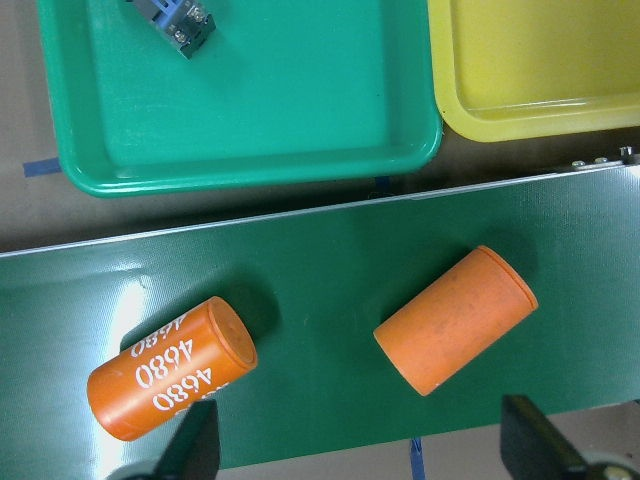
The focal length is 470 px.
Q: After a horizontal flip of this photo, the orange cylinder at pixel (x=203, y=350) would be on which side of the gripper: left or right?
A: Right
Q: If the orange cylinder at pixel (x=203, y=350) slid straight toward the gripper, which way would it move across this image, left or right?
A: Right
